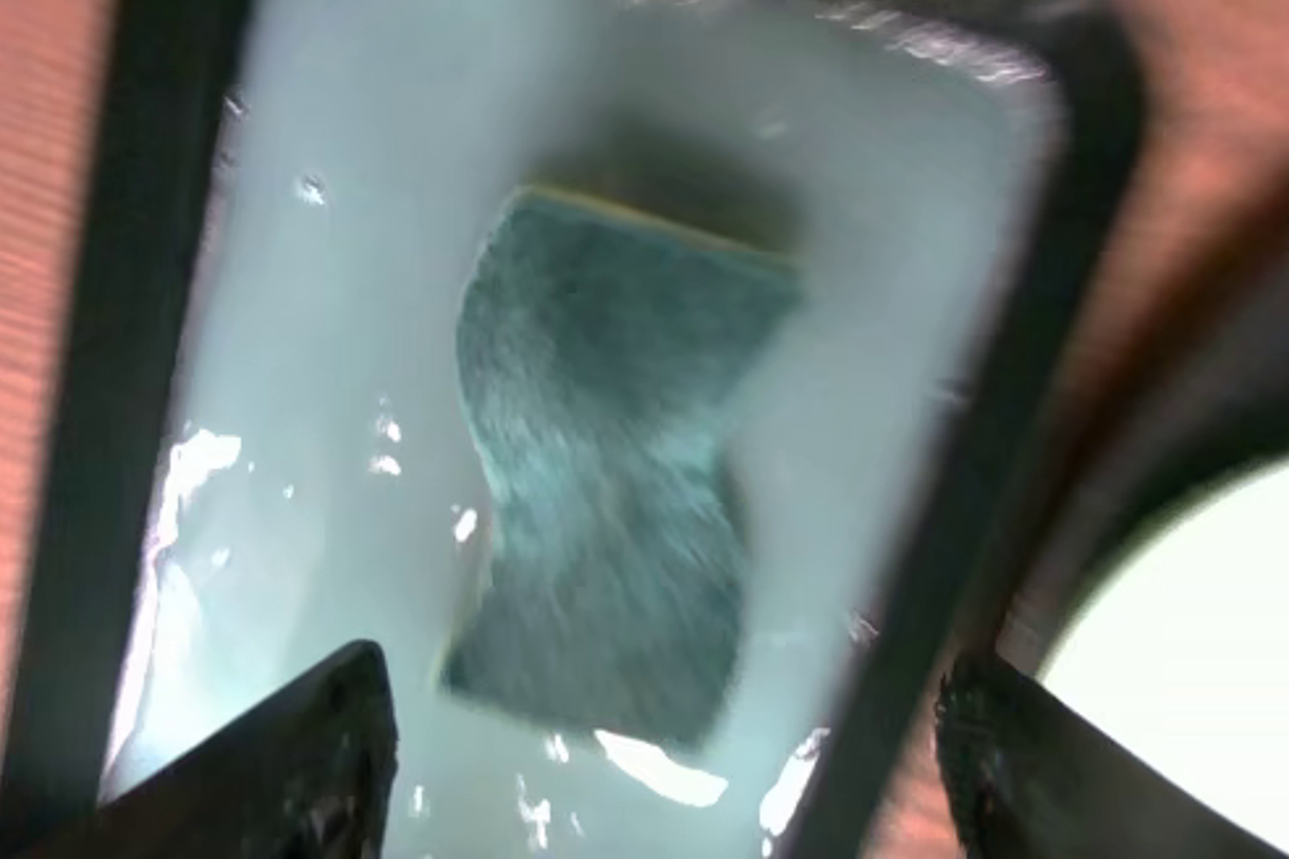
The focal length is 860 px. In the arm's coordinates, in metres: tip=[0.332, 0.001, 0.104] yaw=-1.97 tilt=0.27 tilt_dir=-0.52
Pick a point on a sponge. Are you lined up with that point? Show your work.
Sponge: pixel (609, 491)
Where the gripper would land: (647, 469)
Error right in the picture ≈ -0.008 m
Error up in the picture ≈ -0.005 m
Picture right, in the arm's axes = (cos(yaw), sin(yaw)) = (cos(-1.97), sin(-1.97)) = (-0.389, -0.921)
Picture up, in the arm's axes = (-sin(yaw), cos(yaw)) = (0.921, -0.389)
Move = error right · picture right + error up · picture up = -0.008 · (-0.389, -0.921) + (-0.005) · (0.921, -0.389) = (-0.001, 0.009) m
Goal = tip + move = (0.332, 0.001) + (-0.001, 0.009) = (0.331, 0.010) m
Length of the move = √((-0.001)² + 0.009²) = 0.009 m
Lined up (within 0.02 m)? 0.009 < 0.02, so yes
